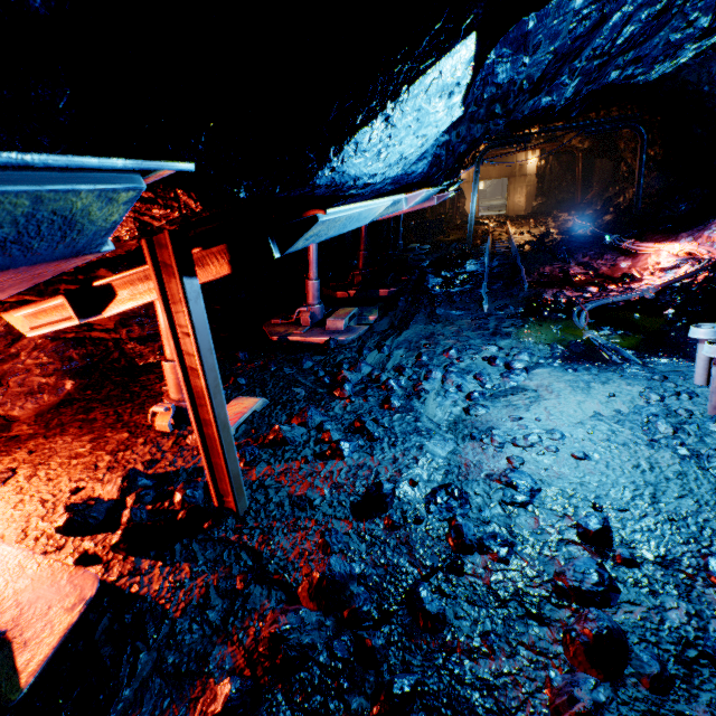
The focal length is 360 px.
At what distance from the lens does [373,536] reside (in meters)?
2.49

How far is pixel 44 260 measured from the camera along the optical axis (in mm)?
979

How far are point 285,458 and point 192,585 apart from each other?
3.96ft

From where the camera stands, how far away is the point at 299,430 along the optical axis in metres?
3.56

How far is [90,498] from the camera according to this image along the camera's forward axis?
279 cm

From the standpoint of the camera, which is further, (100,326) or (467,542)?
(100,326)

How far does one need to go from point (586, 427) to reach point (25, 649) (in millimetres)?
4248

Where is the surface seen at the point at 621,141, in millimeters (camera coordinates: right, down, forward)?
(10740, -8825, 14594)

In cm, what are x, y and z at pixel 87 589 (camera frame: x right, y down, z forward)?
(-160, 137, 212)

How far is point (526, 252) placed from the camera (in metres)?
11.7

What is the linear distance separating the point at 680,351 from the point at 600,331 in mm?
1061

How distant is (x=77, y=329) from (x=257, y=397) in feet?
9.80

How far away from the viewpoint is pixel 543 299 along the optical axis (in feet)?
23.8

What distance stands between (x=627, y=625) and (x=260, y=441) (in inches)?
115

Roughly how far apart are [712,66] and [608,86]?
205 centimetres

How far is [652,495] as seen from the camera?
102 inches

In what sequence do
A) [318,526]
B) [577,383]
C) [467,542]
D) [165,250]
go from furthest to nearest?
[577,383]
[318,526]
[467,542]
[165,250]

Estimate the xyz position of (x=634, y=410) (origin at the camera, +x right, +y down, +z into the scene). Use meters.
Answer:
(2.74, 0.52, 3.54)

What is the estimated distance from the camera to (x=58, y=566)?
229 cm

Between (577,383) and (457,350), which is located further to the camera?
(457,350)

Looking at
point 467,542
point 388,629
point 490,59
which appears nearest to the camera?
point 388,629

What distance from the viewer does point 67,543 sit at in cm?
257
